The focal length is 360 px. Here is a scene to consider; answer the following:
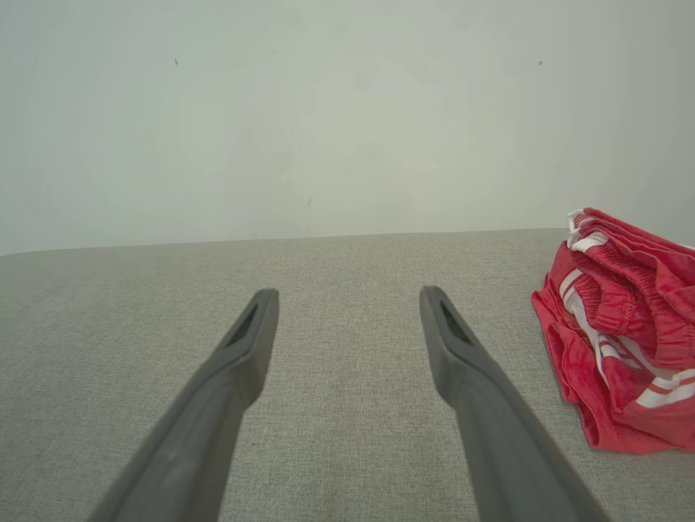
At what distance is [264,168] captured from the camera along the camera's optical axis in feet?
2.135

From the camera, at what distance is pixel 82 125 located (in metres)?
0.651

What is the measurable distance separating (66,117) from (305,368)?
27.32 inches

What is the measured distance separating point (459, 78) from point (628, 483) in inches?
22.15

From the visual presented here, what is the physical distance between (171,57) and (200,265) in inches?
15.10

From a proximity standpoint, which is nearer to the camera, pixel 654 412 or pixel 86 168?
pixel 654 412

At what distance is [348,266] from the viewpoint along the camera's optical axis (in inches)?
15.48

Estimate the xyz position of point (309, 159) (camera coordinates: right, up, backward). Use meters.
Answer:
(-0.066, 0.177, -0.636)

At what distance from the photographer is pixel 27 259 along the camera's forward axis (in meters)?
0.522

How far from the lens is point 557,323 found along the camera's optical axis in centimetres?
24.3

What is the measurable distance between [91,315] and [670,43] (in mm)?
837

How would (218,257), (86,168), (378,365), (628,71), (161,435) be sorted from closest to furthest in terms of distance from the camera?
(161,435), (378,365), (218,257), (628,71), (86,168)

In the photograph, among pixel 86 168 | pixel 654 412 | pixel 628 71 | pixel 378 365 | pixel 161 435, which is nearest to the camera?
pixel 161 435

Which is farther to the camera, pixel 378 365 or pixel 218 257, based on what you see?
pixel 218 257

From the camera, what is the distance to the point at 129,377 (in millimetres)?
269

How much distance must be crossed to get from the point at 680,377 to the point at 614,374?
3.6 centimetres

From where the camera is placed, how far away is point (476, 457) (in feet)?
0.217

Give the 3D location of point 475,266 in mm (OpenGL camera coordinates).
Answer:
(137, -6, -373)

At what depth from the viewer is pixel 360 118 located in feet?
1.968

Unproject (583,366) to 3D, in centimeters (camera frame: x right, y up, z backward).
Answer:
(15.6, -6.9, -21.9)

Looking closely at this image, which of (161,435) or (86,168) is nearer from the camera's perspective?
(161,435)

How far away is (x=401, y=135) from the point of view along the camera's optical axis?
23.80 inches

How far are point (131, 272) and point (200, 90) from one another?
1.130 ft
